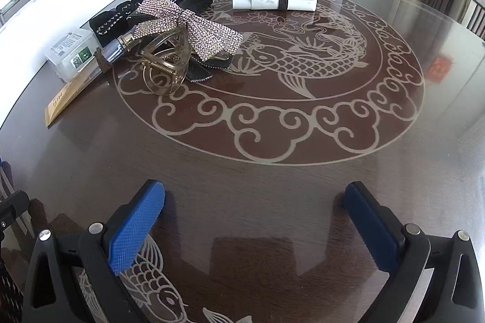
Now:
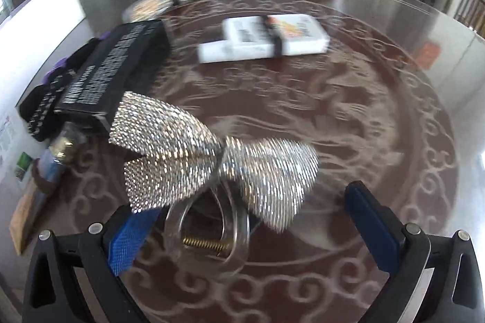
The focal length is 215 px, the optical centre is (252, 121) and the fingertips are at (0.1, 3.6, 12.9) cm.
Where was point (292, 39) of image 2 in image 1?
out of view
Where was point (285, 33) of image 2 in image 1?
out of view
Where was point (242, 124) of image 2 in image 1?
[256, 35]
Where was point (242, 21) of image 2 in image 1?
out of view
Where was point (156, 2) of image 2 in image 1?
out of view
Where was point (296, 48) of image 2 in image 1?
[295, 5]
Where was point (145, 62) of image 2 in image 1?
[195, 1]
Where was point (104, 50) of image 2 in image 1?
out of view
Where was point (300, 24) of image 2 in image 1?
out of view
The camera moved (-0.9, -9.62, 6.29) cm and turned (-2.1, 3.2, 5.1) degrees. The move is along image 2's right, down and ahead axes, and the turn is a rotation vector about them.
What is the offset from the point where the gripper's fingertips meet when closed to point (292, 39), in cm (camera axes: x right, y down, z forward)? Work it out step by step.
Match in image 1: out of view, so can't triangulate
Depth by eye ≈ 16.4 cm
Right of the camera ≈ 3.3 cm
Down from the camera ≈ -6.7 cm
Offset = (right, down, depth) - fingertips = (3.3, -6.7, 16.4) - (0.1, 3.6, 12.9) = (3.2, -10.3, 3.5) cm
Between the fingers? no
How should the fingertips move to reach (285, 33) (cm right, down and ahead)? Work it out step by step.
Match in image 1: out of view, so can't triangulate
Depth by eye ≈ 16.8 cm
Right of the camera ≈ 2.7 cm
Down from the camera ≈ -7.4 cm
Offset = (right, down, depth) - fingertips = (2.7, -7.4, 16.8) - (0.1, 3.6, 12.9) = (2.6, -11.0, 3.9) cm
Between the fingers? no
